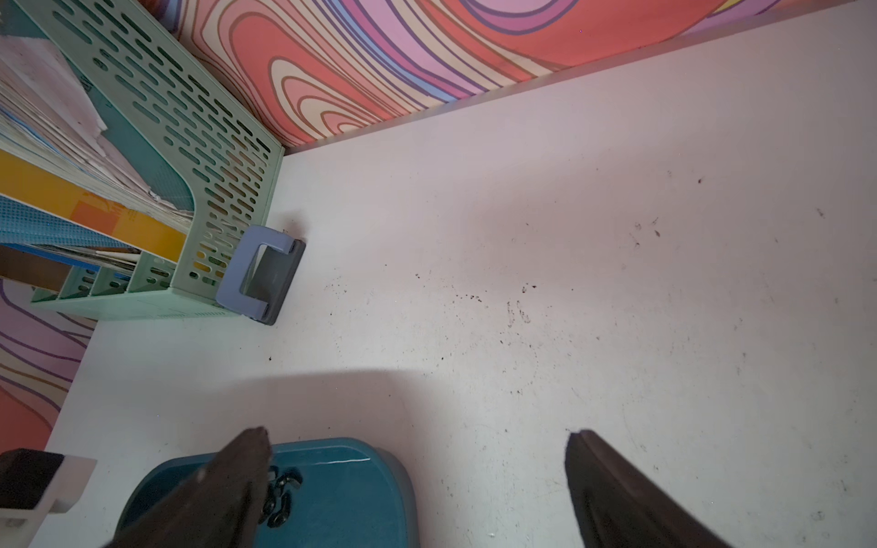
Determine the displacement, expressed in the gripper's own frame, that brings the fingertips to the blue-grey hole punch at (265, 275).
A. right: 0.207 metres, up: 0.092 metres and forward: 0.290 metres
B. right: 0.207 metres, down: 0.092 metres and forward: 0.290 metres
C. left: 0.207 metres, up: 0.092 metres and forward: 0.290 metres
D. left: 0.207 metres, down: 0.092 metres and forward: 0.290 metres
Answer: D.
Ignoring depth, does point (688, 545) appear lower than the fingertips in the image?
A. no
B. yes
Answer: B.
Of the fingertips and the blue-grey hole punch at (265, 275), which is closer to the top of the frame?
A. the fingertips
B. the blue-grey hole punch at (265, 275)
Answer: B.
